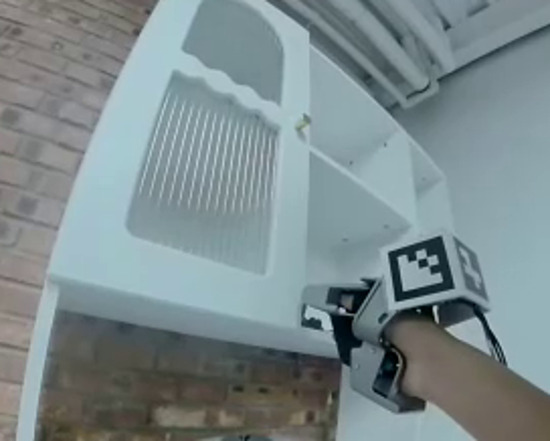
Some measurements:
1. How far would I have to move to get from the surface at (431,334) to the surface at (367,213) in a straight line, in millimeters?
They're about 493 millimeters apart.
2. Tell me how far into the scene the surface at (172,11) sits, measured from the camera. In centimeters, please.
Close to 42.9 centimeters.
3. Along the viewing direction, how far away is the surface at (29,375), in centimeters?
19.0 centimeters, roughly.
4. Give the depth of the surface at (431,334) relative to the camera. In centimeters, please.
Roughly 24.4 centimeters from the viewpoint.
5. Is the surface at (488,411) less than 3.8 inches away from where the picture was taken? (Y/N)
N
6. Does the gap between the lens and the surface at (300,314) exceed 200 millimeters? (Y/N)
Y
